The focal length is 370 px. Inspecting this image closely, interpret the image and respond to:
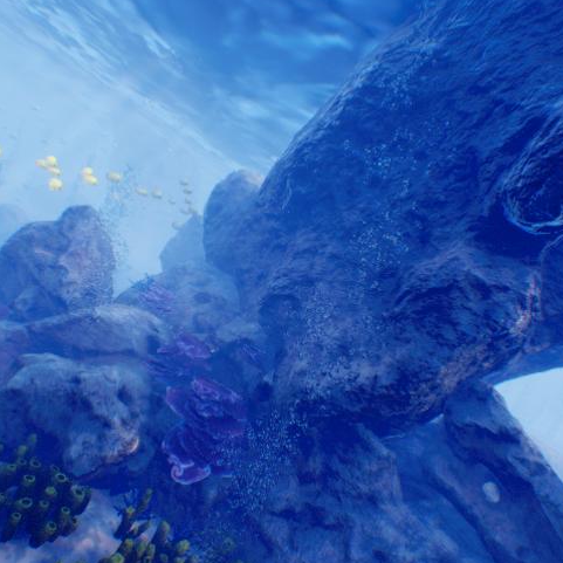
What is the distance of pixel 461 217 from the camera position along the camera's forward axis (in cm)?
699

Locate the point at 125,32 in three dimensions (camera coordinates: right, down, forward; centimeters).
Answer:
(-739, -1180, 1792)

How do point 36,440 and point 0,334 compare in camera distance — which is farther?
point 0,334

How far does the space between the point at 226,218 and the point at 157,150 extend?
32414mm

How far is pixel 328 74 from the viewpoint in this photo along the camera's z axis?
1350 centimetres

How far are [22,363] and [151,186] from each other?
122ft

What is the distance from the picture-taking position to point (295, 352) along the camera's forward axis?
7976 millimetres

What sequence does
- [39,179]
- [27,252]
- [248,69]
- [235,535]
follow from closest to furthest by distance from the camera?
[235,535] → [27,252] → [248,69] → [39,179]

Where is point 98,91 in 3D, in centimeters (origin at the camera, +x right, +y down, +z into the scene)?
(-1632, -1689, 3362)

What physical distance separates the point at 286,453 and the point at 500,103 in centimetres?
753

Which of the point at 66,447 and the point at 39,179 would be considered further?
the point at 39,179

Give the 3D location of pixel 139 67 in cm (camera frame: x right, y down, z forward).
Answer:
(-827, -1246, 2199)

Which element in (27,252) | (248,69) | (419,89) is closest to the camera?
(419,89)

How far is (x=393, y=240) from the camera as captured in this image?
8.05m

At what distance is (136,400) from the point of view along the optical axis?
24.3 ft

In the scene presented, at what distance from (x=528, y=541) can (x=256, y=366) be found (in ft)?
18.9

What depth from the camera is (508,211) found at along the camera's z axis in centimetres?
569

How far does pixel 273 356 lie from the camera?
9060mm

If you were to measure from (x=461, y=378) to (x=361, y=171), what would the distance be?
5124 millimetres

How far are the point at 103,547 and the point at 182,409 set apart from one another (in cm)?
250

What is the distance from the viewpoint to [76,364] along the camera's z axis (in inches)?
271

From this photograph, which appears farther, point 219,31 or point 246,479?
point 219,31

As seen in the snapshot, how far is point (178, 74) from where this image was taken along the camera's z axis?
20271mm
